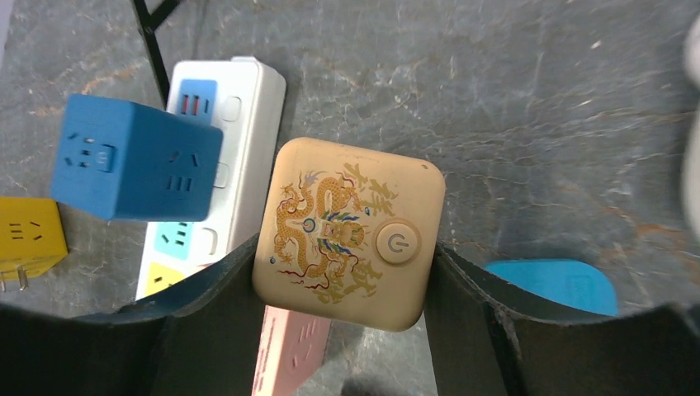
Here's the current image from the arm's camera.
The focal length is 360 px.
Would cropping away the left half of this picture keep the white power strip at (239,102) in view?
no
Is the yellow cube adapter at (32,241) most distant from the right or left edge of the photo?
right
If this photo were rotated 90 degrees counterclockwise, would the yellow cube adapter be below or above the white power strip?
below
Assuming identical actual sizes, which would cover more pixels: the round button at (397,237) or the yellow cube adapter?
the round button
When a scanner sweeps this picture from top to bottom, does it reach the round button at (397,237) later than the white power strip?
yes
